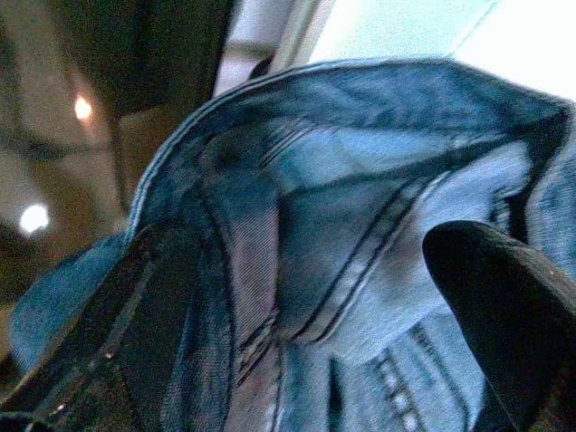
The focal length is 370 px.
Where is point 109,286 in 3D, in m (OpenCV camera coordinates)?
(-0.033, 0.013, 0.068)

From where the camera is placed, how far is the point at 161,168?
0.352ft

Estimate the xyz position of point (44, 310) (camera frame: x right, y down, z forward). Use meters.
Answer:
(-0.066, 0.026, 0.099)

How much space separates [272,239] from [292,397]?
50 millimetres

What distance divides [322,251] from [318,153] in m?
0.037

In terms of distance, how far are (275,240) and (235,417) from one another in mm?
54

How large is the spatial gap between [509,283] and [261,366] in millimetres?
74

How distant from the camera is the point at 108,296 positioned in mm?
66

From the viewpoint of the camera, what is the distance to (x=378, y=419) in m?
0.129

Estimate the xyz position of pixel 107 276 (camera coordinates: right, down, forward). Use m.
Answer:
(-0.035, 0.012, 0.072)

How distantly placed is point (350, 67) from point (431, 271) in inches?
2.77

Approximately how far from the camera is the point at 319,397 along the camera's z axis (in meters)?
0.120

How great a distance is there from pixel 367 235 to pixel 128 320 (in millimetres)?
76

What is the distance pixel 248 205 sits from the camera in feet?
0.383

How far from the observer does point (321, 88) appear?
0.124 meters

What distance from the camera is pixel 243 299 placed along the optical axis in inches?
4.34

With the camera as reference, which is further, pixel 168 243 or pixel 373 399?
pixel 373 399

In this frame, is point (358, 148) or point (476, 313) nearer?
point (476, 313)

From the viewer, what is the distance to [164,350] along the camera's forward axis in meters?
0.078

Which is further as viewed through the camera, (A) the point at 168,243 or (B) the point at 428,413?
(B) the point at 428,413

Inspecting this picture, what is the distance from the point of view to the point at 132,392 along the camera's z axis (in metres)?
0.064
